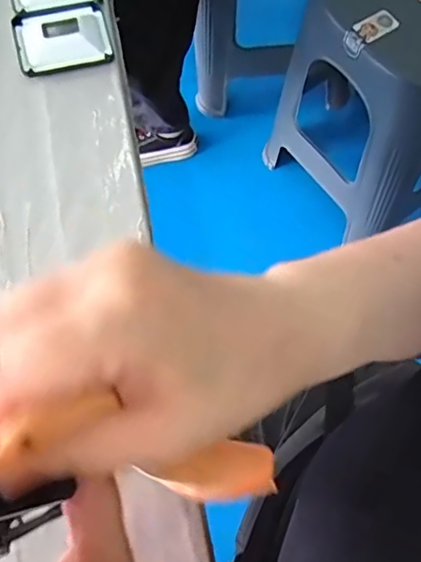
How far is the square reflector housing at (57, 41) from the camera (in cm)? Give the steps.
Edge pixels: (16, 50), (108, 31)
Real size ≈ 8.1 cm
Apparent size = √((108 − 16)² + (50 − 31)²) = 94 px
Focal length ≈ 520 px
Depth = focal length × real size ÷ apparent size = 520 × 8.1 ÷ 94 = 44.8 cm
